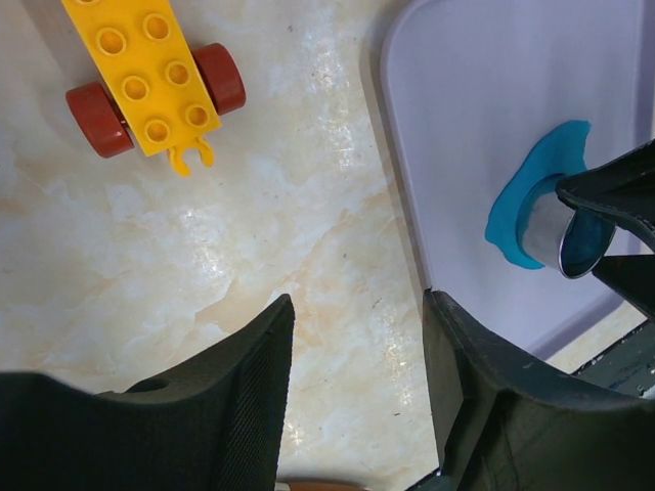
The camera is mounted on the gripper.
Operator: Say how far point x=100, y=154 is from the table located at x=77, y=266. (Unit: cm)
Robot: 6.0 centimetres.
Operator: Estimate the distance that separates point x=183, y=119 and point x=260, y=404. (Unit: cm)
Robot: 12.4 centimetres.
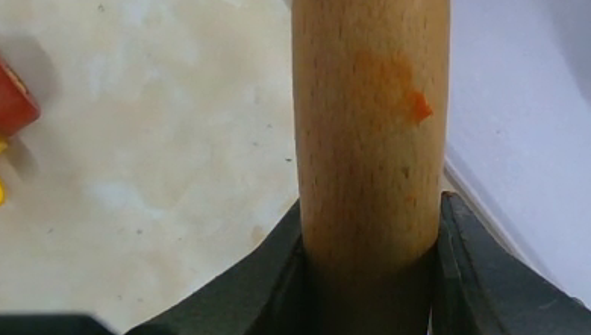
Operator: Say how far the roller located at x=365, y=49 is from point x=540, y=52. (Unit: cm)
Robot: 20.7 centimetres.
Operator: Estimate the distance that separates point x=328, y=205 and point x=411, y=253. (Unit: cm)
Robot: 1.6 centimetres.
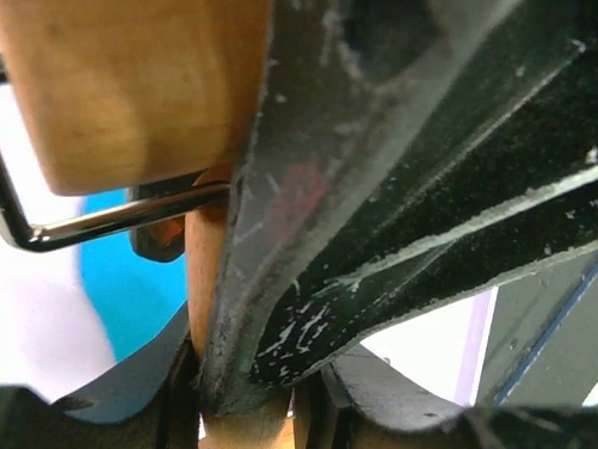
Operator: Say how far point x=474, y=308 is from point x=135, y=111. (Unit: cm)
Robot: 25.4 centimetres.
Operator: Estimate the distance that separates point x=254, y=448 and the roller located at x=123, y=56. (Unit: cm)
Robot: 9.1 centimetres.
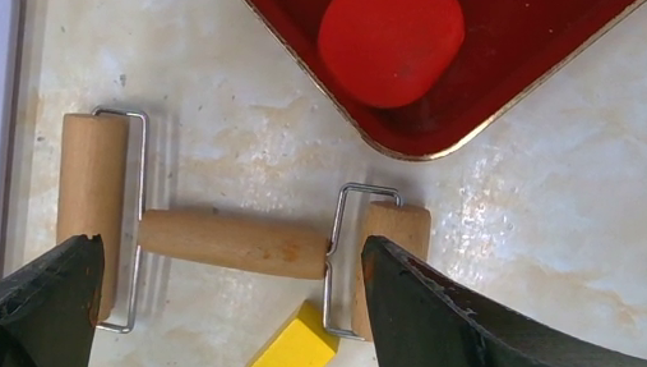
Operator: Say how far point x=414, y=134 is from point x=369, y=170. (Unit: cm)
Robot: 2.7 centimetres.
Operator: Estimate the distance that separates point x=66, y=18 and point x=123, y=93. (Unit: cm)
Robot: 5.2 centimetres.
